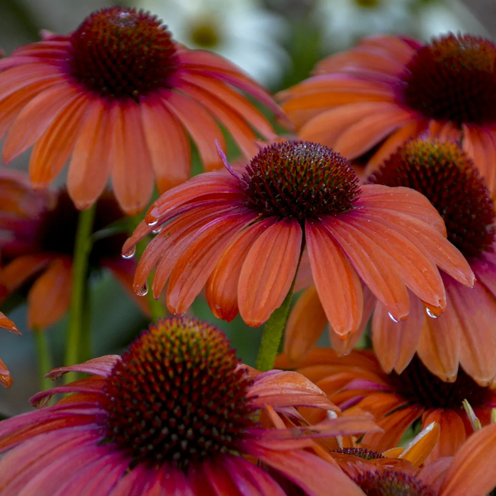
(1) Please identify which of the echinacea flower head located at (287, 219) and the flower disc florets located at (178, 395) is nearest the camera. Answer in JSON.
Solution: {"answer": "flower disc florets"}
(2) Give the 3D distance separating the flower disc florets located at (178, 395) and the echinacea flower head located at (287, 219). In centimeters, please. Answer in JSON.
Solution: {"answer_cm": 7.0}
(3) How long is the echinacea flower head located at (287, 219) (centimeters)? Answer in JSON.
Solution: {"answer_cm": 8.4}
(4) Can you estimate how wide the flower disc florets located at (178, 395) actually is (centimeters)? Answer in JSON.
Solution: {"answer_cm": 3.3}
